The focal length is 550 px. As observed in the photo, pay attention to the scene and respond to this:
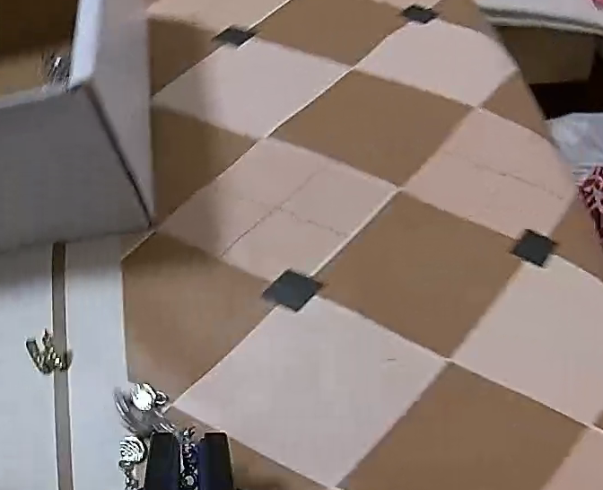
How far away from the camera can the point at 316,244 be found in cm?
17.8

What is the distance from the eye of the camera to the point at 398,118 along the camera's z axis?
0.665 ft

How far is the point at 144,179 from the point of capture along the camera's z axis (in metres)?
0.17

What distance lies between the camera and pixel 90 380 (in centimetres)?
15.6

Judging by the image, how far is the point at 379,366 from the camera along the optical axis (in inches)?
6.26

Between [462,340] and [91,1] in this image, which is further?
[462,340]

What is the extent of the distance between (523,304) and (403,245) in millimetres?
44

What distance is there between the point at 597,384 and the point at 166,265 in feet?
0.48

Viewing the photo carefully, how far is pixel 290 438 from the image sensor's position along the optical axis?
0.489ft

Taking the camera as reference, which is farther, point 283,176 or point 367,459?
point 283,176

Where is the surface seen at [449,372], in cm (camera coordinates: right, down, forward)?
(4.5, 3.6, 15.8)

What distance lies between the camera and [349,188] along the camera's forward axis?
18.8 cm

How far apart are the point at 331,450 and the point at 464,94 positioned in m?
0.14

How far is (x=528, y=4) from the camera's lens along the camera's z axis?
24.43 inches

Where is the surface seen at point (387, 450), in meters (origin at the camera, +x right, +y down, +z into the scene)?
(0.026, 0.057, 0.147)

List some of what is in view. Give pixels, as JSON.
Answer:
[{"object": "thin silver chain", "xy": [143, 407]}]

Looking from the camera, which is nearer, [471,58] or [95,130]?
[95,130]

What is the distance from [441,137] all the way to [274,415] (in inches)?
4.55
